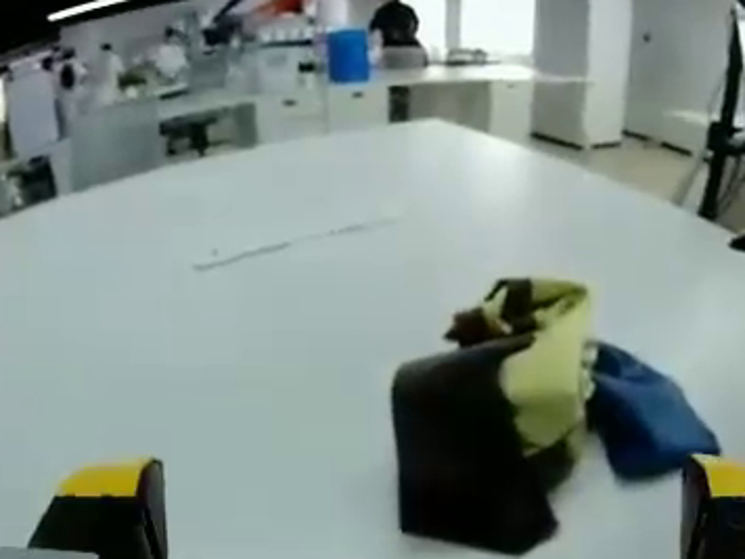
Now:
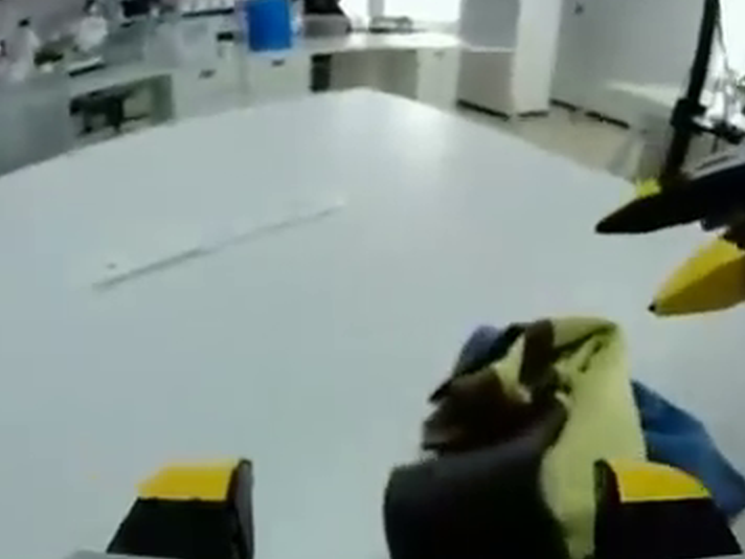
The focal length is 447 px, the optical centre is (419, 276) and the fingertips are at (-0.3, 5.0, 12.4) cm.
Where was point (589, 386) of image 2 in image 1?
[553, 326]
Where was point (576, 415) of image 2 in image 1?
[538, 342]
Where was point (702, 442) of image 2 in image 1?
[676, 398]
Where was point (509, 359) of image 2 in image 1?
[494, 301]
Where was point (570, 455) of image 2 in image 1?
[528, 360]
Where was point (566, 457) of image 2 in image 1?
[520, 364]
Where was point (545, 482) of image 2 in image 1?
[502, 376]
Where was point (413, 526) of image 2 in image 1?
[405, 406]
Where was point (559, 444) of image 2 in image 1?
[518, 356]
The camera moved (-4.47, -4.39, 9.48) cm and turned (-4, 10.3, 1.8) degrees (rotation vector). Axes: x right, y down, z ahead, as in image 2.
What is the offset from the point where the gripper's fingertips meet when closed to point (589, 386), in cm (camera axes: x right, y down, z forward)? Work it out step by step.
In image 1: (553, 326)
Lens distortion: large, but it has little effect on this depth
With the camera's turn undone = (553, 326) rotated by (4, -10.3, -1.8) degrees = (470, 290)
Disparity in x = 470 − 589 = -119 px
Pixels from centre = 470 − 419 = 51 px
Depth = (focal length × move right − pixels from centre × move ahead) / disparity = (447 × (-4.47) − 51 × 9.48) / (-119) = (-1998.09 − 483.48) / (-119) = -2481.57 / (-119) = 20.9 cm
Right of the camera ≈ 8.5 cm
Down from the camera ≈ 5.5 cm
From the fingertips = (right, down, depth) − fingertips = (8.5, 5.5, 20.9) − (-0.3, 5.0, 12.4) = (8.8, 0.5, 8.5) cm
Would closing now pinch that exact spot? no
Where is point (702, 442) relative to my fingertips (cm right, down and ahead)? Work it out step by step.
In image 1: (676, 398)
Lens distortion: too large to triangulate
Depth ≈ 23.3 cm
Right of the camera ≈ 18.4 cm
Down from the camera ≈ 10.8 cm
From the fingertips = (right, down, depth) − fingertips = (18.4, 10.8, 23.3) − (-0.3, 5.0, 12.4) = (18.7, 5.8, 10.9) cm
Would closing now pinch that exact spot? no
